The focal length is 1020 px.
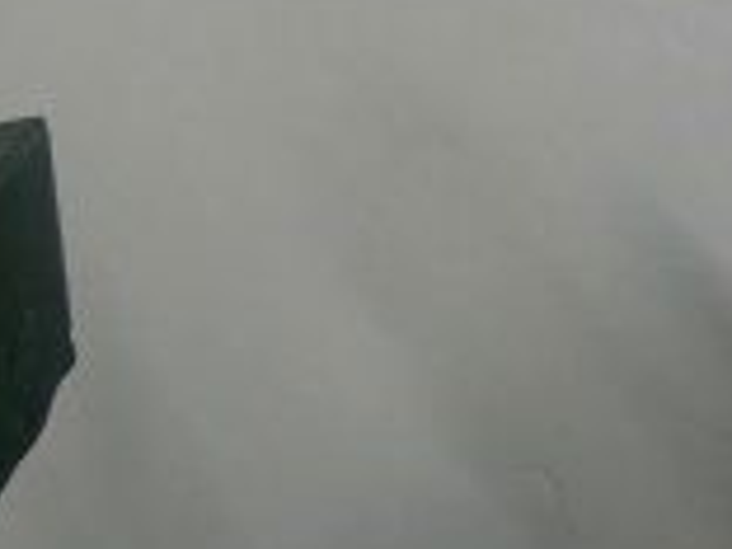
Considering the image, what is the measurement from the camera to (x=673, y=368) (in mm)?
129

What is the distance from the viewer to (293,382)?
140 millimetres

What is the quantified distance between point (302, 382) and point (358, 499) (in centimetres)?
1.7

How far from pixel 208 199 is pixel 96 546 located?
0.050 meters

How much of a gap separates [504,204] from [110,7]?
74mm

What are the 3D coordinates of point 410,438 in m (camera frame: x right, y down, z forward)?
(0.006, 0.021, 0.135)

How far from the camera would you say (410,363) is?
0.137m

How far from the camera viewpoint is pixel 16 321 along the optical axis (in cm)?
9.2

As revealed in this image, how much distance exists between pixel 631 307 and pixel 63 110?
0.303 ft

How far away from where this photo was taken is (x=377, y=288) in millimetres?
141

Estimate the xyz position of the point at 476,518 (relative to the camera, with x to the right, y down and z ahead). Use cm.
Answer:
(1.4, 3.0, 13.0)

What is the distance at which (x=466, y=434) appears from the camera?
0.436 ft

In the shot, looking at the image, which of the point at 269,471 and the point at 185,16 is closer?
the point at 269,471

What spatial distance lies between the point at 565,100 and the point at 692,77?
0.018 metres

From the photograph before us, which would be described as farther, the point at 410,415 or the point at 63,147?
the point at 63,147

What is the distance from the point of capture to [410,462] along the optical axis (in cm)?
13.4

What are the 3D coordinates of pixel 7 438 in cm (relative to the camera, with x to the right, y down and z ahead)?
(-3.2, 1.4, 9.1)

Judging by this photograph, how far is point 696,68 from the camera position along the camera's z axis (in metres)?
0.139

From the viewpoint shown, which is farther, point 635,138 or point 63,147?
point 63,147

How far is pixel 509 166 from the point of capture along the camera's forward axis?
0.465 ft

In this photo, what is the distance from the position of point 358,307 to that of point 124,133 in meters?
0.048
